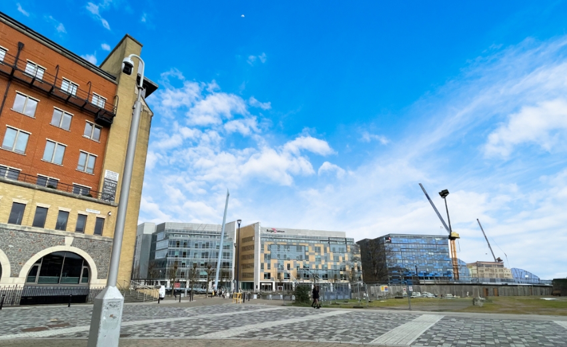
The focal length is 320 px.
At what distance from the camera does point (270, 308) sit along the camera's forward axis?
25125 mm

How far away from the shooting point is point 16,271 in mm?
25375

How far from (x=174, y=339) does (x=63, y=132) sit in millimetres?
30482

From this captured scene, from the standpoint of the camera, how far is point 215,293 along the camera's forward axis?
49.4 meters

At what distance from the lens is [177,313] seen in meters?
20.2

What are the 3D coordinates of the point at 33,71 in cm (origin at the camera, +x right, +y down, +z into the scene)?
(-2435, -989, 3111)

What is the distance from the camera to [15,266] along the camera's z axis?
1000 inches

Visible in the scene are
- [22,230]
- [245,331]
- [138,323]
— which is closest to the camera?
[245,331]

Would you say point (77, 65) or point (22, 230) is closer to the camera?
point (22, 230)

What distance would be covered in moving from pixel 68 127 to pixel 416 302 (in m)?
40.1

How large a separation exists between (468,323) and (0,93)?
128 feet

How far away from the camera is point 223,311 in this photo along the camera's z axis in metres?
22.0

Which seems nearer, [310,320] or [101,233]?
[310,320]

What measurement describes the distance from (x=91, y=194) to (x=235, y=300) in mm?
18637

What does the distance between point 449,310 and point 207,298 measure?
97.4 ft

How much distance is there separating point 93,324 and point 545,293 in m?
79.2

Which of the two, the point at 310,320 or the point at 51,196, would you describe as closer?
the point at 310,320

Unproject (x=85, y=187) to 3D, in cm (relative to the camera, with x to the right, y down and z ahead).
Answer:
(-2073, 143, 3344)

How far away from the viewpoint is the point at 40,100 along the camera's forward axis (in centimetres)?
3117

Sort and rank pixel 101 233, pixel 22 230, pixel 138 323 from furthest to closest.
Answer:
pixel 101 233, pixel 22 230, pixel 138 323

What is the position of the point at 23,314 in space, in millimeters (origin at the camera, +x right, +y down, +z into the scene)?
(-14372, 7804, 17703)

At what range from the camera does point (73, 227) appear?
29.4m

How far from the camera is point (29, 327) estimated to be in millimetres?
12602
